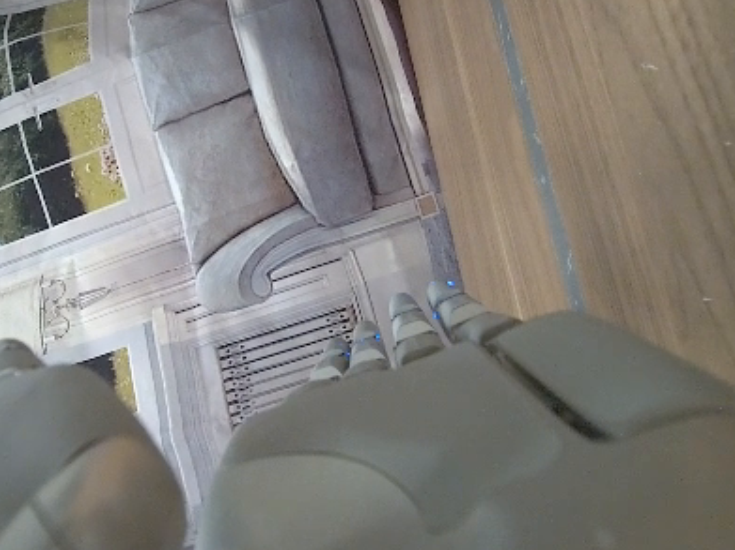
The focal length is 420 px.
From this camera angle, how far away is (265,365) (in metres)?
0.530

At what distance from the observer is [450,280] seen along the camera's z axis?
550 mm

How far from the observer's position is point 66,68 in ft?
1.769

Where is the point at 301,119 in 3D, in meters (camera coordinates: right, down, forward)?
(-0.093, -0.197, 0.562)

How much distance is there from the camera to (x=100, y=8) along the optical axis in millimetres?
579

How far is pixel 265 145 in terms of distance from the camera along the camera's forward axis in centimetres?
56.1

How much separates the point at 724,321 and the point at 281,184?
47.4cm

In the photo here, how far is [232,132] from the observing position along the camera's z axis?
55.6 cm

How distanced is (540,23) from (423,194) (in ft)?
1.020

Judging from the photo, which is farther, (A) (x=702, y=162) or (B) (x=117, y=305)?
(B) (x=117, y=305)

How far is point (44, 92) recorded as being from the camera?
535mm

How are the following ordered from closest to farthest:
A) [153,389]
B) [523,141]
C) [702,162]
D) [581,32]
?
[702,162] < [581,32] < [523,141] < [153,389]

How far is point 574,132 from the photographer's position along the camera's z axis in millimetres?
243

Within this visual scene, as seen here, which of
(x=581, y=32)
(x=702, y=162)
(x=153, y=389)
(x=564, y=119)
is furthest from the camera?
(x=153, y=389)

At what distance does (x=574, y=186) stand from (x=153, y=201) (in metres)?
0.515

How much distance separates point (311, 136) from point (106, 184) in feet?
0.993

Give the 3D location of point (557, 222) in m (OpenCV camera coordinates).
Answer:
(0.113, -0.030, 0.282)

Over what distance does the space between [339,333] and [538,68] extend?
0.357 metres

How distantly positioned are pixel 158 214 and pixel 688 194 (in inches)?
22.07

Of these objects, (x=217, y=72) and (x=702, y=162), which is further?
(x=217, y=72)

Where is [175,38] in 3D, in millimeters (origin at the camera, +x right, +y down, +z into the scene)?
(-276, -314, 556)

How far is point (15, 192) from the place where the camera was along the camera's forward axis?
533mm

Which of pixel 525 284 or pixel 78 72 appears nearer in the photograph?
pixel 525 284
